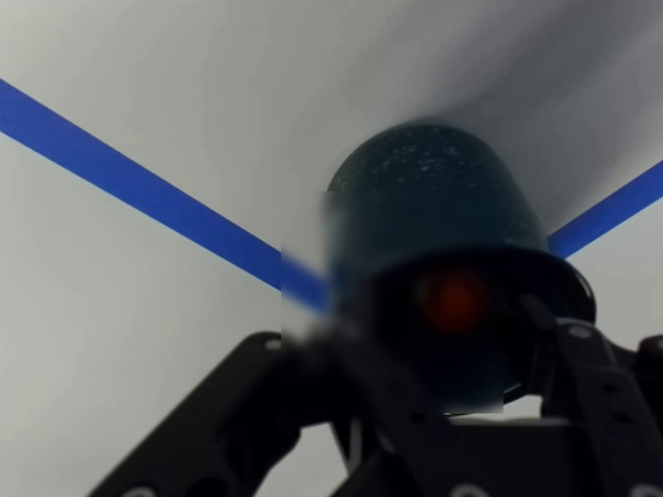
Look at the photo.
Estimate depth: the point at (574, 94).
That's 0.233 meters.

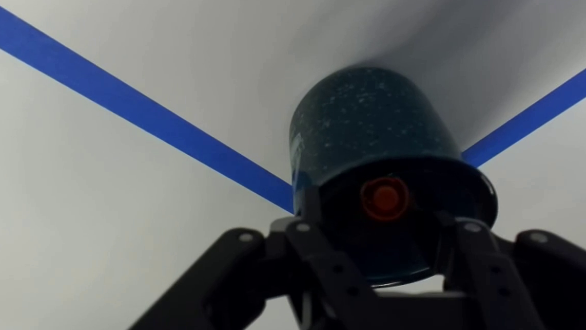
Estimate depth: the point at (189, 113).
That's 0.248 meters.

